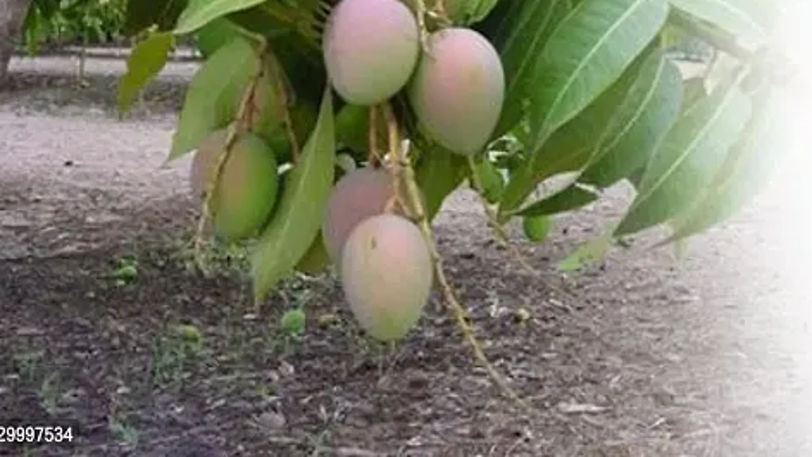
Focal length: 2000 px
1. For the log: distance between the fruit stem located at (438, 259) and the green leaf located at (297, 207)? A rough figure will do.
Approx. 0.2 m.
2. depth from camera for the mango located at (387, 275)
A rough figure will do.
Approx. 1.6 m.
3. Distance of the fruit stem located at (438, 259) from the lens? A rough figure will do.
Approx. 1.7 m.
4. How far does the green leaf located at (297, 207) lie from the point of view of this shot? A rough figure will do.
Approx. 1.8 m.
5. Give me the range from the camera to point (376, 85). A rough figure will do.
Approx. 1.6 m.
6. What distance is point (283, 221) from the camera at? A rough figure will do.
Approx. 1.8 m.
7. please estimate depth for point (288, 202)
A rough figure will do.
Approx. 1.8 m.
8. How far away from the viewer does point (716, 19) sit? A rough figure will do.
Approx. 1.7 m.
